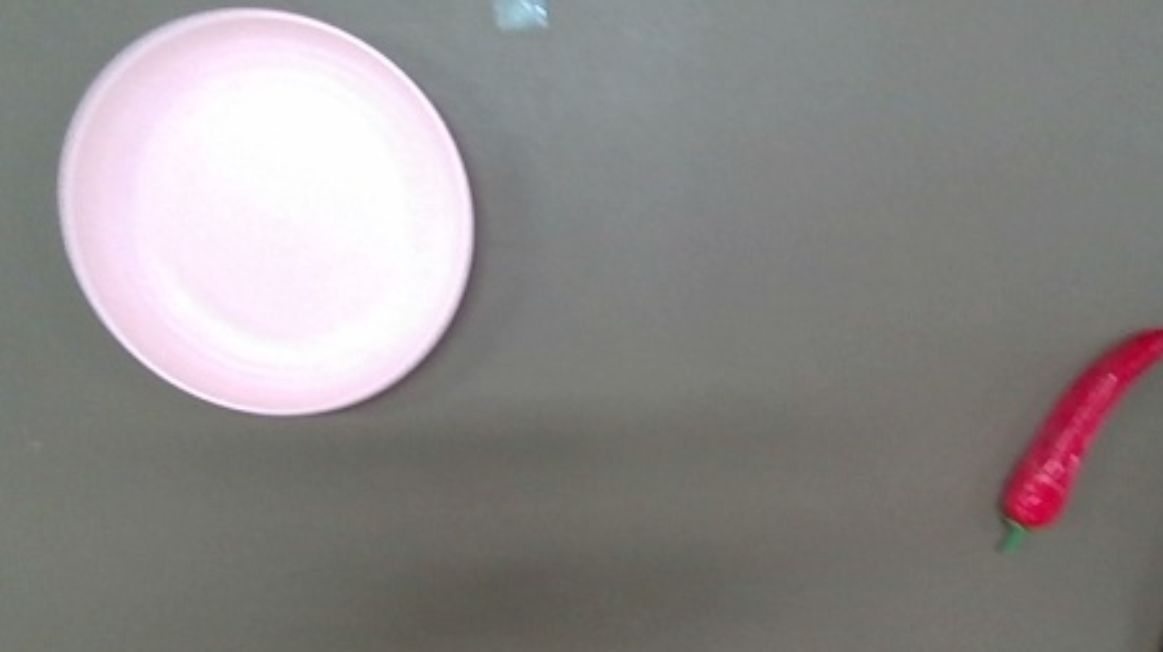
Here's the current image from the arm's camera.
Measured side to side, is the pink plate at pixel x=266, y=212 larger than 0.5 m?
Nope.
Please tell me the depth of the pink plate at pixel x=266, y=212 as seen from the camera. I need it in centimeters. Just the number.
51.2
